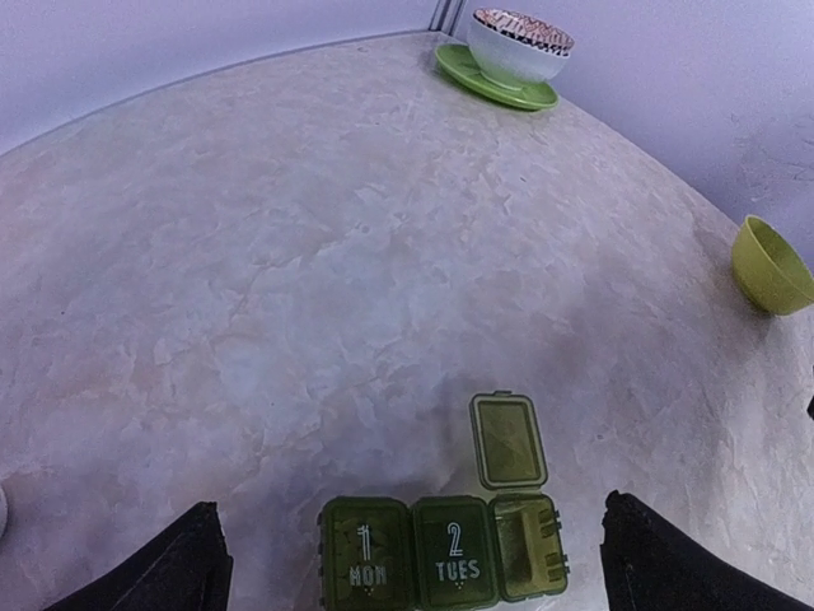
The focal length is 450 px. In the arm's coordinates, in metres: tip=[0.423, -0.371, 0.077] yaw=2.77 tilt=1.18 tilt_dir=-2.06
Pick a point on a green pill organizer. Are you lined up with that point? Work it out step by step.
Green pill organizer: pixel (448, 553)
Where the gripper would land, going straight down: (378, 556)
Offset right in the picture ≈ 0.024 m
Offset up in the picture ≈ 0.002 m
Picture right, in the arm's axes = (cos(yaw), sin(yaw)) = (cos(2.77), sin(2.77)) = (-0.932, 0.363)
Picture up, in the arm's axes = (-sin(yaw), cos(yaw)) = (-0.363, -0.932)
Move = offset right × picture right + offset up × picture up = 0.024 × (-0.932, 0.363) + 0.002 × (-0.363, -0.932) = (-0.023, 0.007) m
Goal = tip + move = (0.423, -0.371) + (-0.023, 0.007) = (0.400, -0.364) m
Distance to move = √((-0.023)² + 0.007²) = 0.024 m
Lined up (within 0.02 m)? 0.024 ≥ 0.02, so no
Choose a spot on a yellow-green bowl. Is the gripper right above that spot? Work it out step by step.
Yellow-green bowl: pixel (772, 274)
Where the gripper would land, going straight down: (378, 556)
Offset right in the picture ≈ 0.342 m
Offset up in the picture ≈ 0.194 m
Picture right, in the arm's axes = (cos(yaw), sin(yaw)) = (cos(2.77), sin(2.77)) = (-0.932, 0.363)
Picture up, in the arm's axes = (-sin(yaw), cos(yaw)) = (-0.363, -0.932)
Move = offset right × picture right + offset up × picture up = 0.342 × (-0.932, 0.363) + 0.194 × (-0.363, -0.932) = (-0.389, -0.057) m
Goal = tip + move = (0.423, -0.371) + (-0.389, -0.057) = (0.034, -0.428) m
Distance to move = √((-0.389)² + (-0.057)²) = 0.393 m
Lined up (within 0.02 m)? 0.393 ≥ 0.02, so no
